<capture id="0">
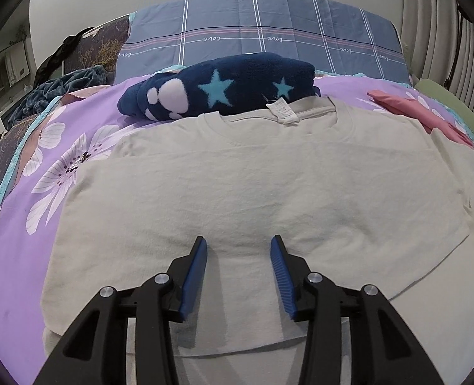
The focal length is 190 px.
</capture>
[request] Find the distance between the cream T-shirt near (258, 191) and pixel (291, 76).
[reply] 6.5 inches
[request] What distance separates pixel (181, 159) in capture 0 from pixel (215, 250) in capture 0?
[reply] 3.7 inches
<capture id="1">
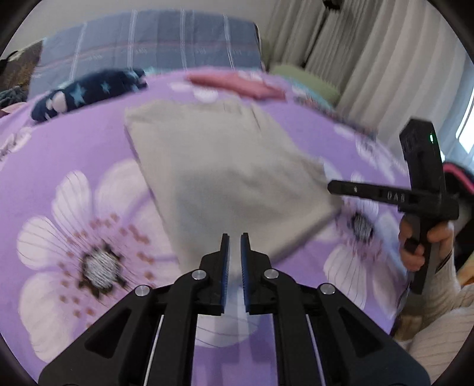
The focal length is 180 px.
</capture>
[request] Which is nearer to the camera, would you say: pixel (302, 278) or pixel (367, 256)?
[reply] Pixel (302, 278)
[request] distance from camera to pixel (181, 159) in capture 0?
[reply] 6.6 inches
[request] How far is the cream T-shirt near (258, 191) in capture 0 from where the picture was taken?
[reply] 5.5 inches
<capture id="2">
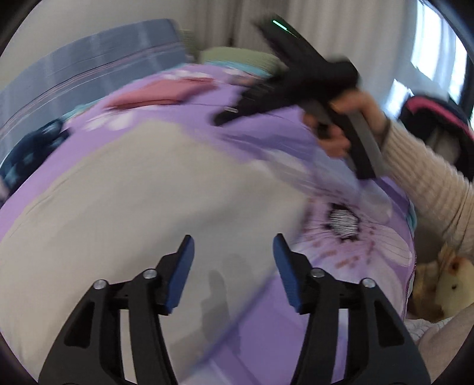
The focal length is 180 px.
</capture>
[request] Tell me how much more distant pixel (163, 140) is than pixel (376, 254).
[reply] 3.4 inches
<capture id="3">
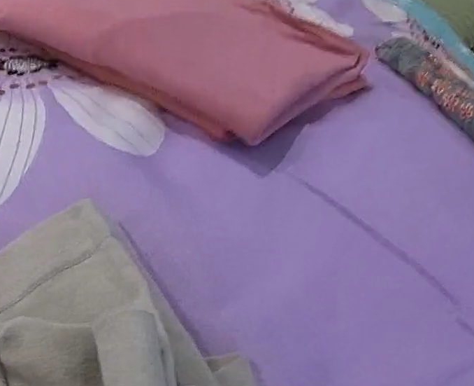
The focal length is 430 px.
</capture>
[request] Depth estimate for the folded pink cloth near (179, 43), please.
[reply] 9.4 inches
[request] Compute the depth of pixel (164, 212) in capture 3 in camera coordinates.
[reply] 6.9 inches
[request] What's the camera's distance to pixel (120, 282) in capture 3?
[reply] 5.6 inches
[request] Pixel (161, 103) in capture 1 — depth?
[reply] 11.2 inches
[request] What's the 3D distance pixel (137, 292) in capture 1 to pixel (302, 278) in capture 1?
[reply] 5.6 inches
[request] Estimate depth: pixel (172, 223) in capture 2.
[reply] 6.5 inches
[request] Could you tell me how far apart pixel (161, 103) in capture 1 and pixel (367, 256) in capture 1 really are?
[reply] 16.0 inches
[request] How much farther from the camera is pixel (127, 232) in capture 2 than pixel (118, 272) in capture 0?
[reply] 2.1 inches
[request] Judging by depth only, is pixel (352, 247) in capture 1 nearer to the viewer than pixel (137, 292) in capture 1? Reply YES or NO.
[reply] NO
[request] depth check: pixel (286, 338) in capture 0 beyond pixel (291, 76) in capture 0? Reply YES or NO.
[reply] NO
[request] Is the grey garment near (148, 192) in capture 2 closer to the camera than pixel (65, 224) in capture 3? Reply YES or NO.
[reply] NO
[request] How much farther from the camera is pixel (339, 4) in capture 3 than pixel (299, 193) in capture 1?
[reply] 13.6 inches
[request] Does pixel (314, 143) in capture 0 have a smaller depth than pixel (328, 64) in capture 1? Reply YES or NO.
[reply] YES
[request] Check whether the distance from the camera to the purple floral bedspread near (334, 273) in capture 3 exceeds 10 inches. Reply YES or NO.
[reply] NO
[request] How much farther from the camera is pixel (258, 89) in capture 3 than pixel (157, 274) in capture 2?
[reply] 5.8 inches
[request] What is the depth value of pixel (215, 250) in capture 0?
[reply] 4.3 inches
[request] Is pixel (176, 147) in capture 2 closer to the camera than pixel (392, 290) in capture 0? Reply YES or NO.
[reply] NO
